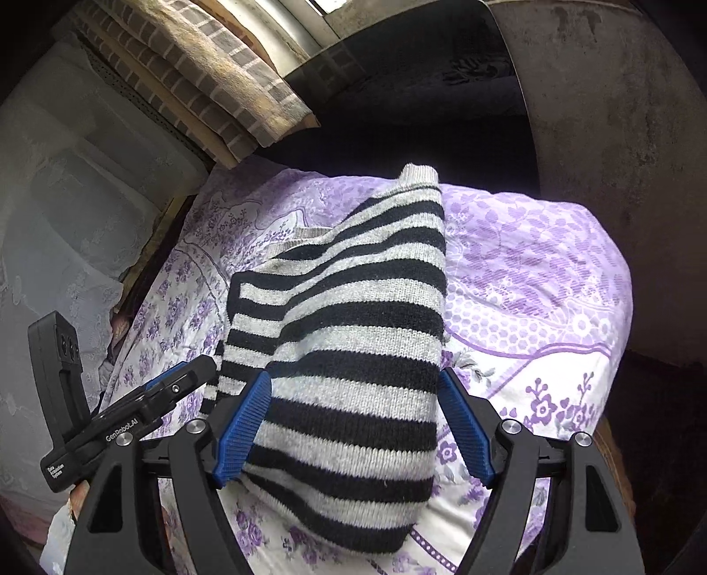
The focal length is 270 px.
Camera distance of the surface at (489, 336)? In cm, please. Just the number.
14.4
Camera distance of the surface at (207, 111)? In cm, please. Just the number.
33.9
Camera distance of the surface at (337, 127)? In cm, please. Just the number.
49.1
